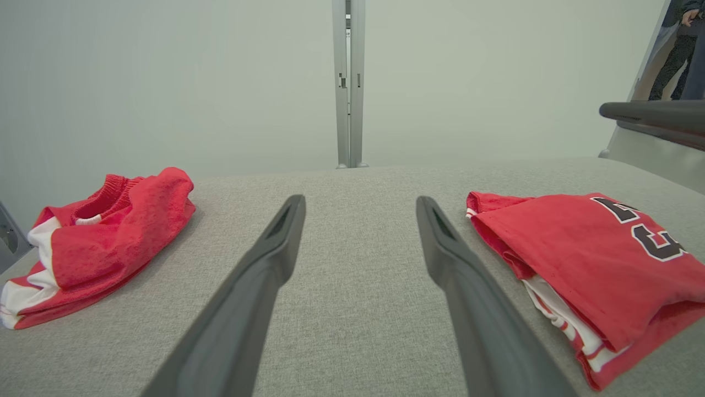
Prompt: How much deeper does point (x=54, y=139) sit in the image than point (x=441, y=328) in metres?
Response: 0.450 meters

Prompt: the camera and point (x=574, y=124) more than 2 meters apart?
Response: no

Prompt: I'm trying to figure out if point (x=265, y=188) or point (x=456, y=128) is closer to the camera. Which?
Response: point (x=265, y=188)

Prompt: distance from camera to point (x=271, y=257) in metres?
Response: 0.075 meters

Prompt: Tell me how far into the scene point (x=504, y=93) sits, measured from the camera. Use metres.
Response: 0.813 meters

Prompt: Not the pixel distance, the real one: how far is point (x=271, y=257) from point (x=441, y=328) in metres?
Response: 0.200 meters

